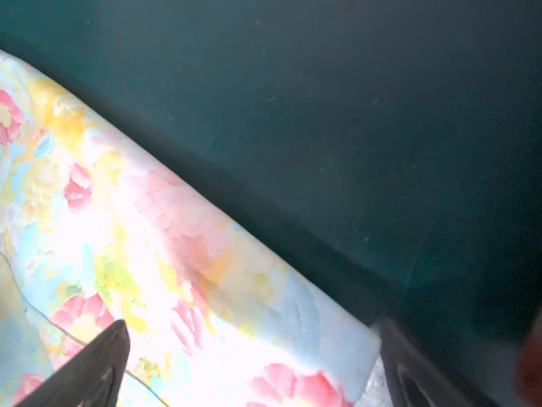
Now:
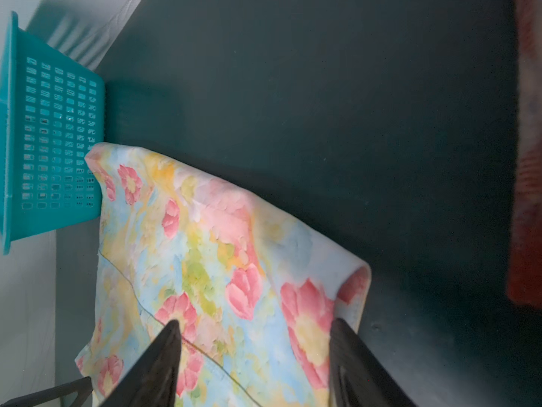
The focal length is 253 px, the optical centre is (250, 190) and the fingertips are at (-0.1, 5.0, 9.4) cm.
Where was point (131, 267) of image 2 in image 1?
[8, 239]
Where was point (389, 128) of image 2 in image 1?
[417, 158]
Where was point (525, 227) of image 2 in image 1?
out of view
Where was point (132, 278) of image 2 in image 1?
[9, 255]
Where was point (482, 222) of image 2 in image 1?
[492, 296]
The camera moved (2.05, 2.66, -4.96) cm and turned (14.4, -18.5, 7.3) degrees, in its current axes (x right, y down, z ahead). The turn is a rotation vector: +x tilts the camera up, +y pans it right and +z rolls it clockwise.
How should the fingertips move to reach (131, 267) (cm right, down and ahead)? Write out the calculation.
Same point in image 1: (8, 239)
Lens distortion: small
Without the rotation = (8, 239) rotated by (-14.4, 18.5, -7.3) degrees = (128, 314)
Parallax in y = 314 − 267 = 47 px
Pixels from centre = 314 − 190 = 124 px
Depth = (focal length × move down − pixels from centre × move ahead) / parallax = (253 × 2.66 − 124 × (-4.96)) / 47 = (672.98 − (-615.04)) / 47 = 1288.02 / 47 = 27.4 cm
Right of the camera ≈ -12.9 cm
Down from the camera ≈ 7.8 cm
From the fingertips = (right, down, depth) − fingertips = (-12.9, 7.8, 27.4) − (-0.1, 5.0, 9.4) = (-12.8, 2.8, 18.0) cm
Would the fingertips close on that exact spot? no
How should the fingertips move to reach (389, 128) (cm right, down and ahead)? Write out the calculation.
Same point in image 1: (417, 158)
Lens distortion: small
Without the rotation = (417, 158) rotated by (-14.4, 18.5, -7.3) degrees = (565, 188)
Parallax in x = 565 − 389 = 176 px
Pixels from centre = 565 − 250 = 315 px
Depth = (focal length × move right − pixels from centre × move ahead) / parallax = (253 × 2.05 − 315 × (-4.96)) / 176 = (518.65 − (-1562.4)) / 176 = 2081.05 / 176 = 11.8 cm
Right of the camera ≈ 6.4 cm
Down from the camera ≈ -2.7 cm
From the fingertips = (right, down, depth) − fingertips = (6.4, -2.7, 11.8) − (-0.1, 5.0, 9.4) = (6.5, -7.7, 2.4) cm
Would the fingertips close on that exact spot? no
